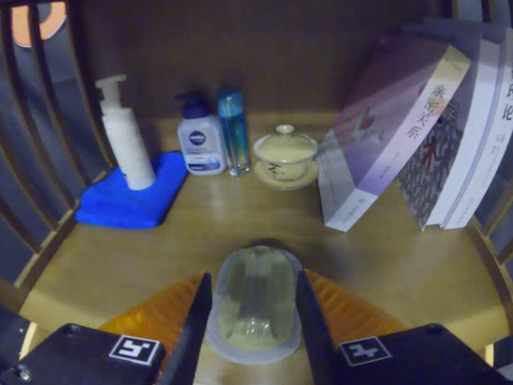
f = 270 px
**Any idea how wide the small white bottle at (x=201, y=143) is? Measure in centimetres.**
6.2 cm

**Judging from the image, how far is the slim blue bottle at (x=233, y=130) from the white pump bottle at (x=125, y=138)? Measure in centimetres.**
14.8 cm

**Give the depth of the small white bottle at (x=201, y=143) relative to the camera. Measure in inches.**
13.9 in

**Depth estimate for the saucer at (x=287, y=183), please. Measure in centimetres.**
33.2 cm

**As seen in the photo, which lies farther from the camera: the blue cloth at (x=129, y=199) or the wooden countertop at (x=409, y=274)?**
The blue cloth

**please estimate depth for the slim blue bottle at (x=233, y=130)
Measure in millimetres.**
339 mm

